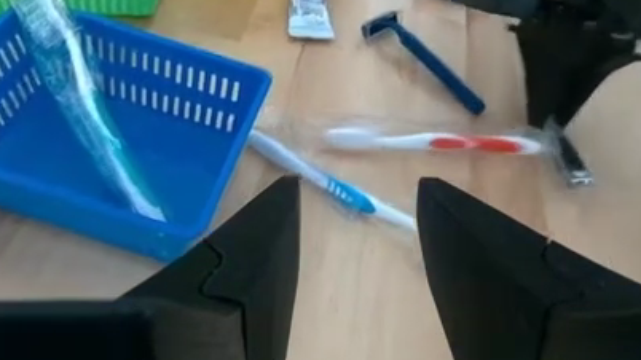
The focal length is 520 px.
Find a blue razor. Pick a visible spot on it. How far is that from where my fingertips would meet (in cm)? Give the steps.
Where the fingertips would meet: pixel (363, 204), depth ≈ 11.0 cm
Blue razor: pixel (428, 62), depth ≈ 40.4 cm
Ahead = object depth − fingertip depth = 40.4 − 11.0 = 29.4 cm
Right of the fingertips ≈ 7.8 cm
Down from the fingertips ≈ -5.9 cm
Straight-line distance = √(ahead² + right² + down²) = √(29.4² + 7.8² + (-5.9)²) = 31.0 cm
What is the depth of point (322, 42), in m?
0.412
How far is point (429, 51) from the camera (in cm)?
40.6
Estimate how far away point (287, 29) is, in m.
0.414
